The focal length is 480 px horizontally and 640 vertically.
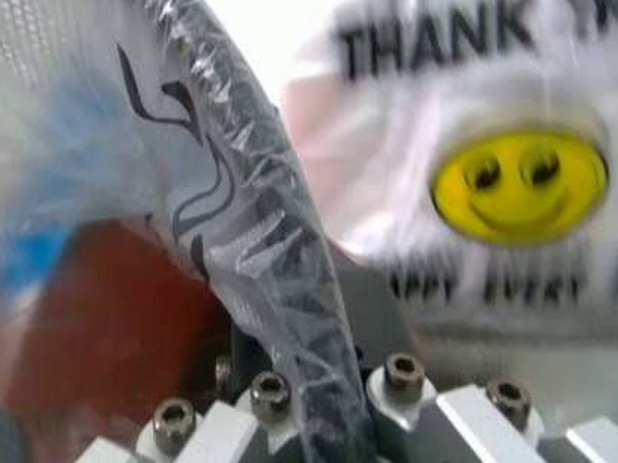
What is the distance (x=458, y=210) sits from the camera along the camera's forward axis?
0.366 meters

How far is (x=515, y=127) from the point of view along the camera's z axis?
34.8cm

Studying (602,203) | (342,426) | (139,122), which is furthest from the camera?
(602,203)

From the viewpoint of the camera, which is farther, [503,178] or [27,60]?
[503,178]

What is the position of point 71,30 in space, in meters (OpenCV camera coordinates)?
(-0.063, -0.040, 0.121)

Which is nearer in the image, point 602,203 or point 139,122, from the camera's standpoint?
point 139,122

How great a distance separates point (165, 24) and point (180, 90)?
0.038 feet

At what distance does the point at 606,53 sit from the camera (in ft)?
1.069

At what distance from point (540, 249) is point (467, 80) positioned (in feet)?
0.332

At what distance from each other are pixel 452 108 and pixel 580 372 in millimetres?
163

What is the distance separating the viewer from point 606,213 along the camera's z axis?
0.333 metres

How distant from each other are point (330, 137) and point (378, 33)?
6.7 centimetres

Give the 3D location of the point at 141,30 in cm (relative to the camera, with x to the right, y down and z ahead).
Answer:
(-3.8, -3.5, 10.6)

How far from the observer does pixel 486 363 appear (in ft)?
1.218

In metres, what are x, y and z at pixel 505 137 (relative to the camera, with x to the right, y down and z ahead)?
(0.133, -0.048, 0.351)

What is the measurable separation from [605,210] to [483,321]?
0.092 metres

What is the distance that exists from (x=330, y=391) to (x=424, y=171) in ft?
0.978

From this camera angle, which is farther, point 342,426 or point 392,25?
point 392,25

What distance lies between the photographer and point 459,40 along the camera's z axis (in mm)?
357

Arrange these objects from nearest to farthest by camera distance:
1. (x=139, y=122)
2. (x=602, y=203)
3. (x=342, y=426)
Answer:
1. (x=342, y=426)
2. (x=139, y=122)
3. (x=602, y=203)

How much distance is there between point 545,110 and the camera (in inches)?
13.40

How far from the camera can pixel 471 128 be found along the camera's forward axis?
359 mm

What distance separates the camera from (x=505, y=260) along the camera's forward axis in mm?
357
